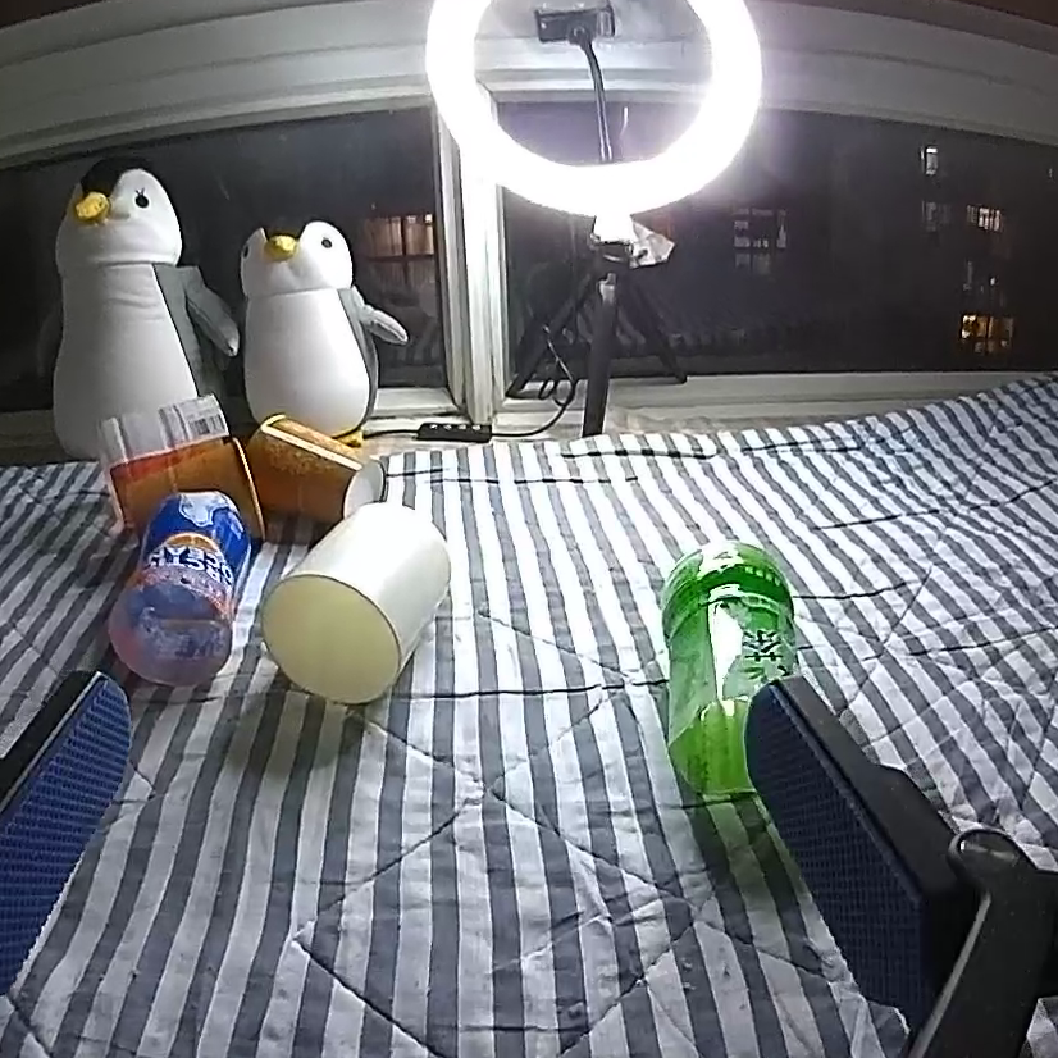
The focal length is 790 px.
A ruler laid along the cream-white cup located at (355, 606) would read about 107 millimeters.
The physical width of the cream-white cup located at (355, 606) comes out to 65 millimeters.
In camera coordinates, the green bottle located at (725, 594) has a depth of 329 millimeters.
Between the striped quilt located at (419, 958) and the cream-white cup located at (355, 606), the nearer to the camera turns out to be the striped quilt.
